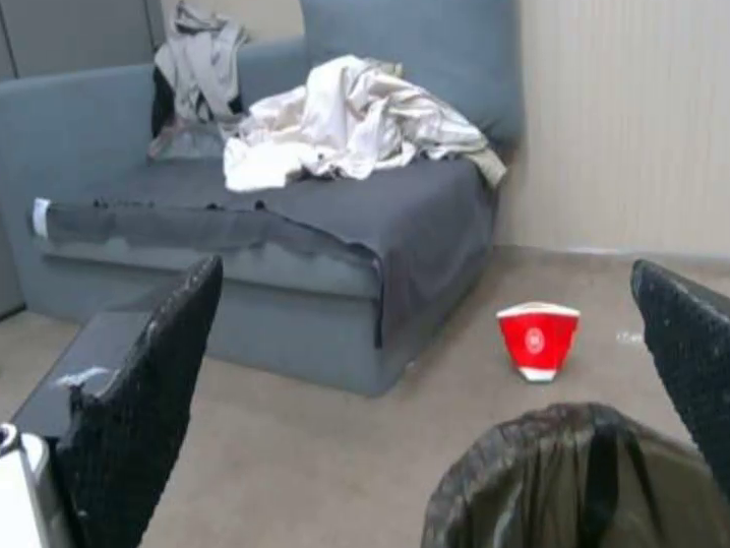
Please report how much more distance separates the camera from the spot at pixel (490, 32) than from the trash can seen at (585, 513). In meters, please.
0.89 meters
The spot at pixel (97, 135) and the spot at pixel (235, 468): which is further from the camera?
the spot at pixel (97, 135)
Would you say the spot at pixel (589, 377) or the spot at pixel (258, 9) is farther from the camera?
the spot at pixel (258, 9)
